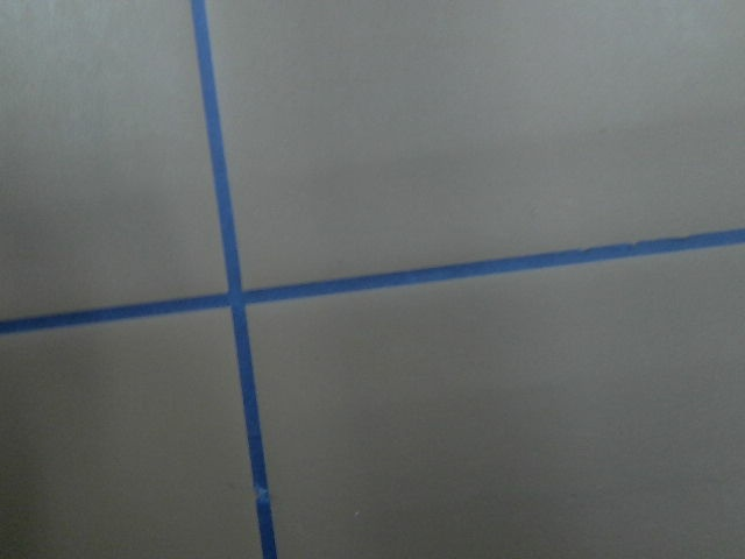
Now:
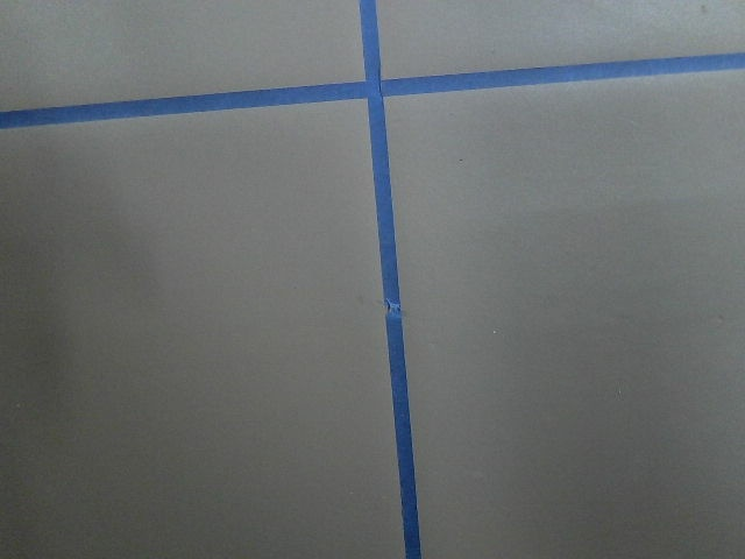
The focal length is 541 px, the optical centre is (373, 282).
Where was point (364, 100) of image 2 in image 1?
[228, 308]
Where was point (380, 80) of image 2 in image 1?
[241, 291]
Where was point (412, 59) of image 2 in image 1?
[269, 272]
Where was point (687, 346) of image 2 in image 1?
[539, 523]
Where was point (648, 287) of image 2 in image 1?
[497, 468]
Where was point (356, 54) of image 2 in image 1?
[220, 269]
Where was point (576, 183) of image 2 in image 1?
[423, 374]
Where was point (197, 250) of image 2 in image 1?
[87, 446]
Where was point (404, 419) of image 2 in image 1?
out of view
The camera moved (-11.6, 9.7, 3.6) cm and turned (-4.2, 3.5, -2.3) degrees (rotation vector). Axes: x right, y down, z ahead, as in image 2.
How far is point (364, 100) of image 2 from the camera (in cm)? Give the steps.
In image 1: (228, 308)
Lens distortion: small
Corrected for the turn = (228, 308) rotated by (4.2, -3.5, 2.3) degrees = (192, 262)
Disparity in x = 192 − 364 = -172 px
Pixels from centre = 192 − 373 = -181 px
Depth = (focal length × move right − pixels from centre × move ahead) ÷ disparity = (541 × (-11.6) − (-181) × 3.6) ÷ (-172) = (-6275.6 − (-651.6)) ÷ (-172) = -5624 ÷ (-172) = 32.7 cm
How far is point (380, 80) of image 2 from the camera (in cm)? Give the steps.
In image 1: (241, 291)
Lens distortion: small
Corrected for the turn = (241, 291) rotated by (4.2, -3.5, 2.3) degrees = (206, 245)
Disparity in x = 206 − 380 = -174 px
Pixels from centre = 206 − 373 = -167 px
Depth = (focal length × move right − pixels from centre × move ahead) ÷ disparity = (541 × (-11.6) − (-167) × 3.6) ÷ (-174) = (-6275.6 − (-601.2)) ÷ (-174) = -5674.4 ÷ (-174) = 32.6 cm
